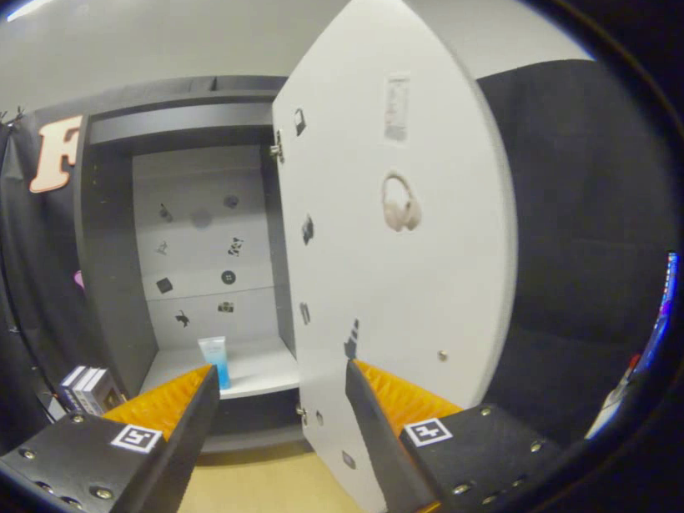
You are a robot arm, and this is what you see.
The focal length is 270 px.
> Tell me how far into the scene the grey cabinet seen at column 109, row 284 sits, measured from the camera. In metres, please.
Its depth is about 0.373 metres.
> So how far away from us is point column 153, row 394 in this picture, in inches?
It's about 3.4 inches away.
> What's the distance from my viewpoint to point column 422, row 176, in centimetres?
The depth is 17.5 centimetres.
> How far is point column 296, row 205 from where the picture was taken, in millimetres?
Around 396 millimetres.
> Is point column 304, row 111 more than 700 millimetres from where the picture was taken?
No.
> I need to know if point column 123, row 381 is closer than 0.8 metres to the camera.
Yes.
